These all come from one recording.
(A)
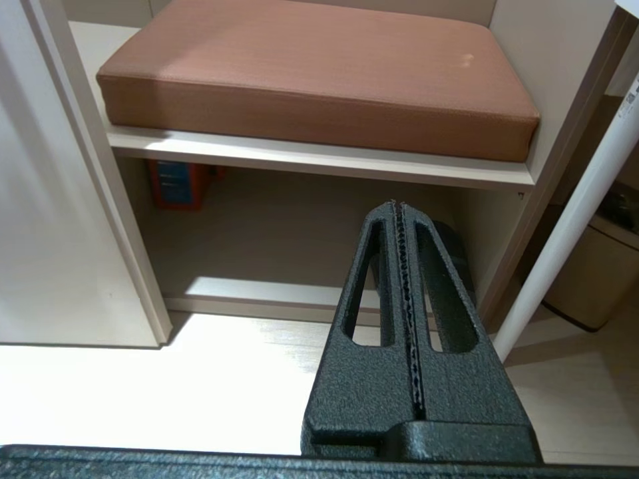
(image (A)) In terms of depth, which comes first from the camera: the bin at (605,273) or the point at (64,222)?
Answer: The point at (64,222)
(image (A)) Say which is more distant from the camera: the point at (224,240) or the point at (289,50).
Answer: The point at (224,240)
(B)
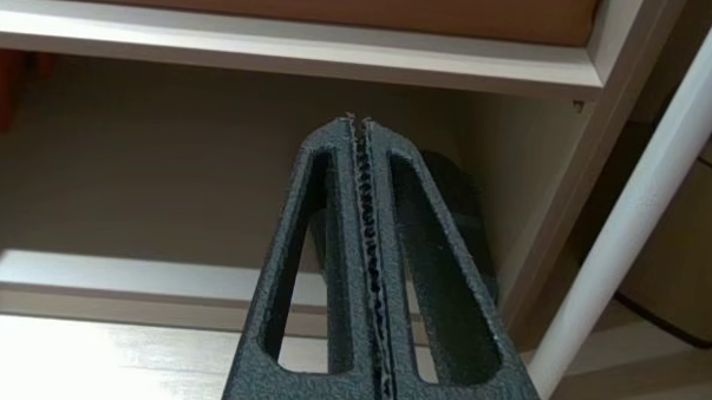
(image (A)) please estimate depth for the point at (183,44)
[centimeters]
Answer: 72.5 centimetres
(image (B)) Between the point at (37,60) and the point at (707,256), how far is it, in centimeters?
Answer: 95.9 centimetres
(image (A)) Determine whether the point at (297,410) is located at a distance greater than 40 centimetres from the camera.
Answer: Yes
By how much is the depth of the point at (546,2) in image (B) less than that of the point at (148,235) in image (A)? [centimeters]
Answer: 35.2 centimetres
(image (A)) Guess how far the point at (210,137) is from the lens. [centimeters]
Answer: 69.4 centimetres
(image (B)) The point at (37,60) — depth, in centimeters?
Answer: 112.6 centimetres
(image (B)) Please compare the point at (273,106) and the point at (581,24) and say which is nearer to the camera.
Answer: The point at (581,24)
